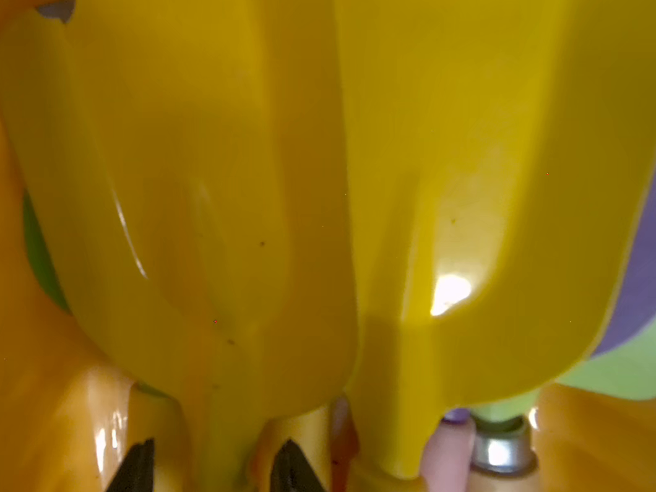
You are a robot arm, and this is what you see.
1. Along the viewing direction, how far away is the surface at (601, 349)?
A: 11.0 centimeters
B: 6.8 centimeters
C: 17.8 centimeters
A: 11.0 centimeters
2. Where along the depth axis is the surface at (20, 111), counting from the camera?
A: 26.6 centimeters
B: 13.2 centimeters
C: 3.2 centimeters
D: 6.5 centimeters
D: 6.5 centimeters
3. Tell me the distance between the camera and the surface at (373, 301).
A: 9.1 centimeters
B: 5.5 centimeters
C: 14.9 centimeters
A: 9.1 centimeters
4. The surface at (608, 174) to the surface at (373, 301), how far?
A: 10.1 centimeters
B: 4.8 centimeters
B: 4.8 centimeters
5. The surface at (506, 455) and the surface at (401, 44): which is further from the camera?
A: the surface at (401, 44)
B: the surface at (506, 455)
B: the surface at (506, 455)
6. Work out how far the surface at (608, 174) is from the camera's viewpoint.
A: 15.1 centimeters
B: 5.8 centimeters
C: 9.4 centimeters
C: 9.4 centimeters
